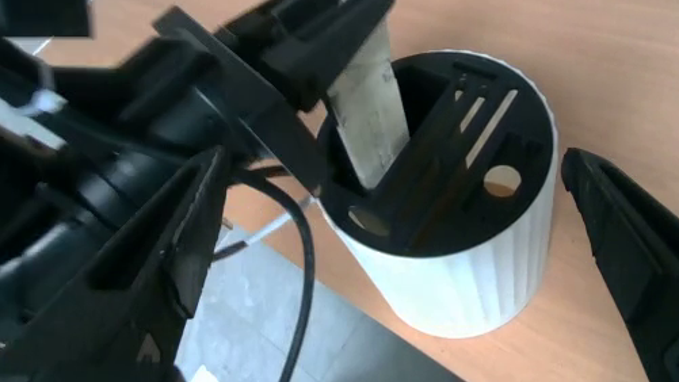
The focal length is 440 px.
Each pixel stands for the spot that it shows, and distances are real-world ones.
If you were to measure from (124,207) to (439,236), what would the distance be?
0.16 meters

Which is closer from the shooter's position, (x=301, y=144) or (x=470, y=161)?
(x=301, y=144)

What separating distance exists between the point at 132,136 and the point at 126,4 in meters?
0.94

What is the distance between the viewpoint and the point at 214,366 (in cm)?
144.7

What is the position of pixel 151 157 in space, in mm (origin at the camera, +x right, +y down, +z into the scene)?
(-81, -15, 197)

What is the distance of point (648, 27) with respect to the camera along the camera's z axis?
472mm

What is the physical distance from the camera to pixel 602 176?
0.10 metres

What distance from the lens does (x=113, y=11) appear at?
96.5 cm

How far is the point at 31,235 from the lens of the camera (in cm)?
20.4

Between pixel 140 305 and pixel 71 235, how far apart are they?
0.16 metres

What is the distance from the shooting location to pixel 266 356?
4.592ft

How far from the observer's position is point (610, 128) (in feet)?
1.44

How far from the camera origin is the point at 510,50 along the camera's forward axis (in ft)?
1.73

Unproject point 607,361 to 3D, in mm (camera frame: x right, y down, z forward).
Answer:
(221, 140, 356)

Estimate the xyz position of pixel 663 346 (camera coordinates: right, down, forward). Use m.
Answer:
(0.062, 0.030, 0.082)

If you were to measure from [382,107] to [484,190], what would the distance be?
7.9 centimetres

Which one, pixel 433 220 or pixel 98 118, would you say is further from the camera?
pixel 433 220

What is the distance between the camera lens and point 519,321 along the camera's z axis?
0.39 m

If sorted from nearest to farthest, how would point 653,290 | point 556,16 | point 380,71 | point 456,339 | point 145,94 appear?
point 653,290 < point 145,94 < point 380,71 < point 456,339 < point 556,16

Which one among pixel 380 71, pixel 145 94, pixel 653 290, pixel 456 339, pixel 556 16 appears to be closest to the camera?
pixel 653 290

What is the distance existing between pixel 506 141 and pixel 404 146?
0.209 feet

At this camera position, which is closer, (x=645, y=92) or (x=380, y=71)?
(x=380, y=71)

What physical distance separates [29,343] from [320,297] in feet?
4.44
